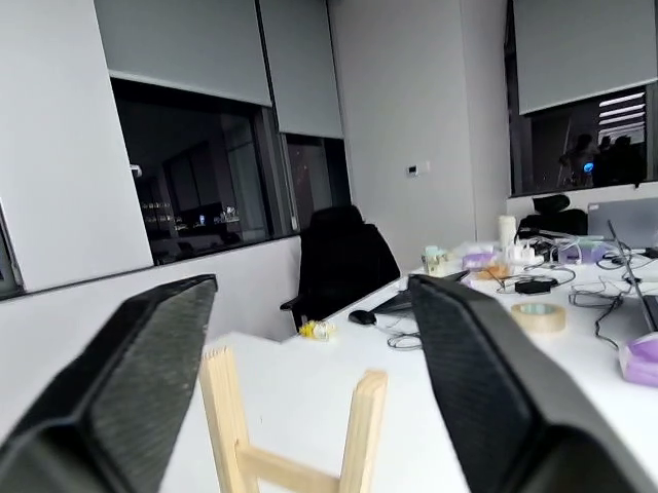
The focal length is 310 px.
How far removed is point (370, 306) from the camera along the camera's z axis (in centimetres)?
108.7

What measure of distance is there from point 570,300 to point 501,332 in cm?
108.5

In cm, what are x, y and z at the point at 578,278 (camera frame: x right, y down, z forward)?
(87.2, 4.7, 105.3)

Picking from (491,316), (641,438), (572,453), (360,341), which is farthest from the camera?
(360,341)

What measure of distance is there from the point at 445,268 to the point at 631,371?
750 millimetres

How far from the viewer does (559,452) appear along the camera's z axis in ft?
0.157

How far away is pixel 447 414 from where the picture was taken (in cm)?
7.8

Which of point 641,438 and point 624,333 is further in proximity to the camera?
point 624,333

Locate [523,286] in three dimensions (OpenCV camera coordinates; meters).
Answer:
(0.666, 0.070, 1.021)

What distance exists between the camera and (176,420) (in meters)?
0.077

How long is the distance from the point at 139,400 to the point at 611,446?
0.080 metres

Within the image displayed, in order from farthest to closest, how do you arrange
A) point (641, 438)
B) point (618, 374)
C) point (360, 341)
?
point (360, 341)
point (618, 374)
point (641, 438)

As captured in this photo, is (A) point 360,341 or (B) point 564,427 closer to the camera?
(B) point 564,427

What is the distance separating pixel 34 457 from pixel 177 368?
1.27 inches

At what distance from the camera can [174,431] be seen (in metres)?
0.076

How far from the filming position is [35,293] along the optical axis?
1154mm

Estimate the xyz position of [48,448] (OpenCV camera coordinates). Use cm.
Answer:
(-4.2, 2.8, 4.7)

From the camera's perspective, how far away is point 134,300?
2.87 inches

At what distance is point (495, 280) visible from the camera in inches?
45.57

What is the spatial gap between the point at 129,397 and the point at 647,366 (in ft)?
2.437

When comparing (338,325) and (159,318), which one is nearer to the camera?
(159,318)

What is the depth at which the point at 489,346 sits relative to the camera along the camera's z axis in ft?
0.204

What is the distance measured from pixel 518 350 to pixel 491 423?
0.015 m
